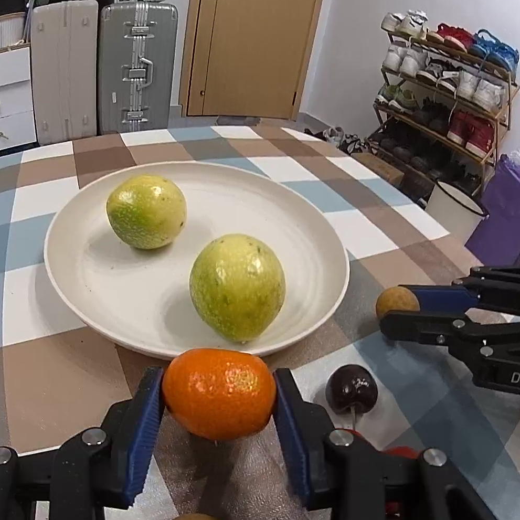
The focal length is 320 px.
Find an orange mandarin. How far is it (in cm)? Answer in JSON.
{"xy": [220, 401], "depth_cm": 10.1}
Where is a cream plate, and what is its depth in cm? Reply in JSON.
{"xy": [101, 282], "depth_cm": 24.1}
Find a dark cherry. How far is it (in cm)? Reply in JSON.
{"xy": [351, 388], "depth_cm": 17.9}
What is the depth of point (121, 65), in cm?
133.3
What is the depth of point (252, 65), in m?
2.131
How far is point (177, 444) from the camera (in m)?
0.169
